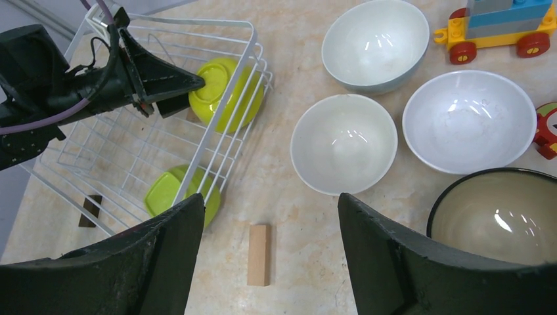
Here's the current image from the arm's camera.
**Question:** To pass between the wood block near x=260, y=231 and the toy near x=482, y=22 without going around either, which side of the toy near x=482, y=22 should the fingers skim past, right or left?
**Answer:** left

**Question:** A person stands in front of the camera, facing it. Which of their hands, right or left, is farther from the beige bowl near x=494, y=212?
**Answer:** right

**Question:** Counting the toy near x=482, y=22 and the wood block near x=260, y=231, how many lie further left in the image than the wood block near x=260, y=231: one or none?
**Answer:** none

